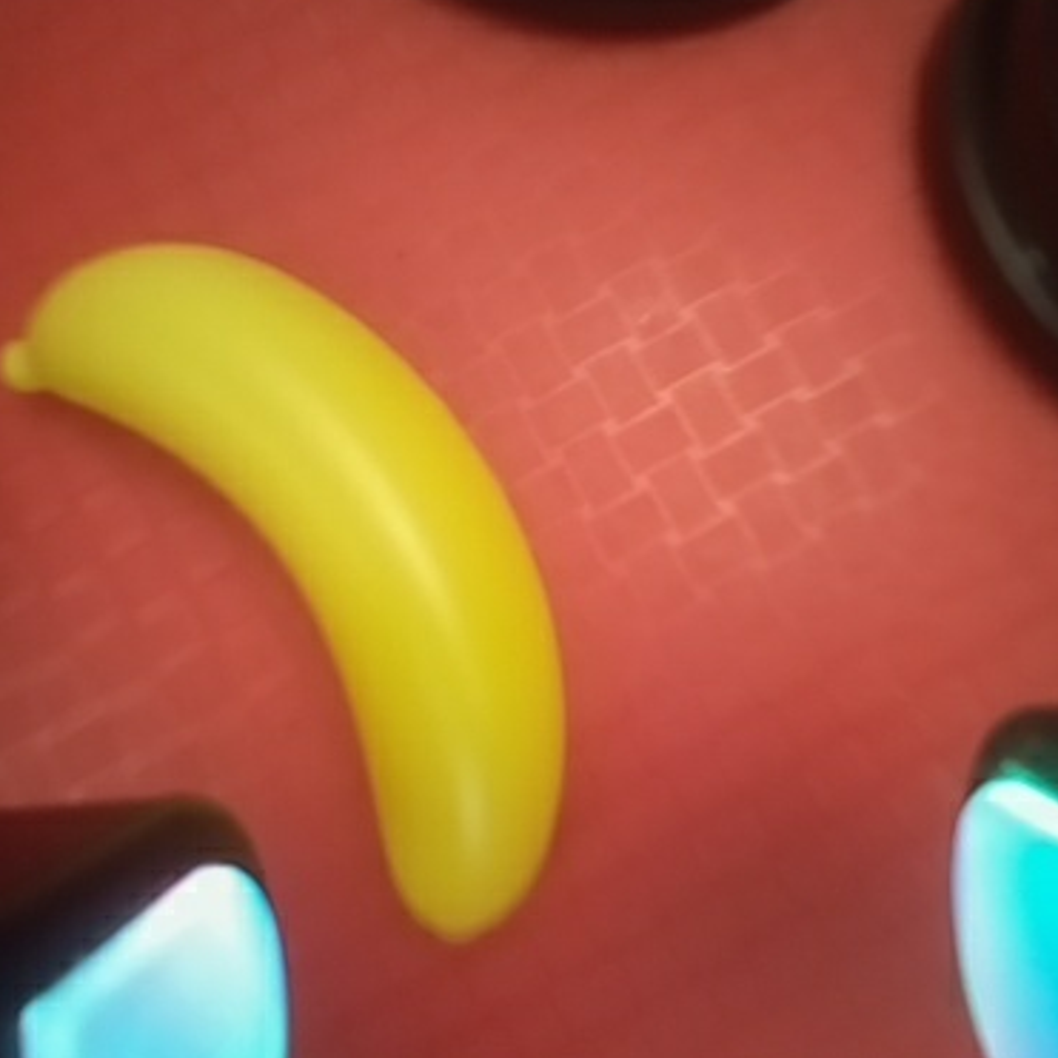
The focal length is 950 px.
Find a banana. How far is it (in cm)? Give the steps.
Pixel: (192, 346)
Edges: (115, 251), (554, 824)
Apparent span = √((554 - 115)² + (824 - 251)²) = 722 px
True span ≈ 8.1 cm
Depth = focal length · true span / apparent span = 950 · 8.1 / 722 = 10.7 cm
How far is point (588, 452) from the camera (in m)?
0.121
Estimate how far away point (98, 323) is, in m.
0.102
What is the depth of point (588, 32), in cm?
12.8
